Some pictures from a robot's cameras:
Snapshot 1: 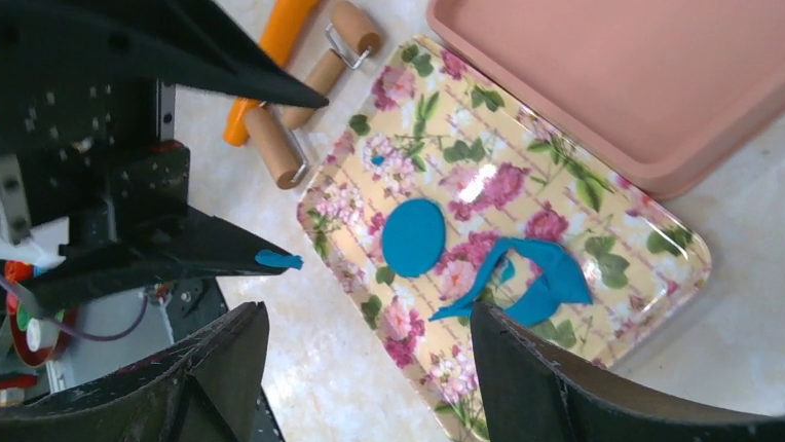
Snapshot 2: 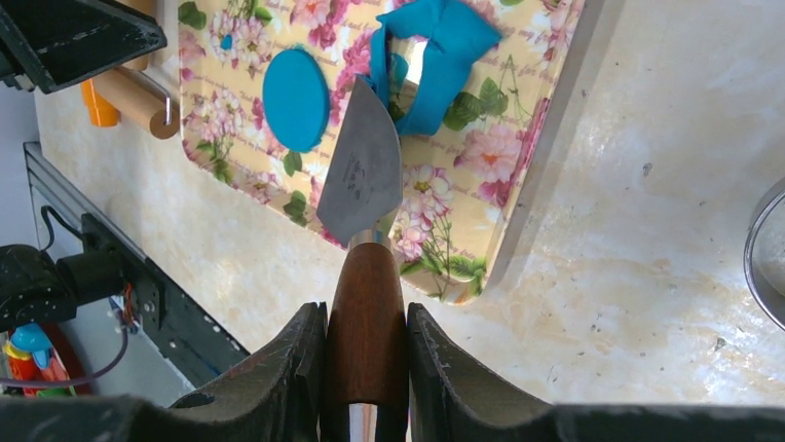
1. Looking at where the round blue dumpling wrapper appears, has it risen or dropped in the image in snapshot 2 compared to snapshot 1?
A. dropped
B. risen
B. risen
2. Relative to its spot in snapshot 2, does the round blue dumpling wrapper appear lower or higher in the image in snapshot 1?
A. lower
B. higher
A. lower
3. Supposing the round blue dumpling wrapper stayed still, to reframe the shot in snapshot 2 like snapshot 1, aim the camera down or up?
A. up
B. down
A. up
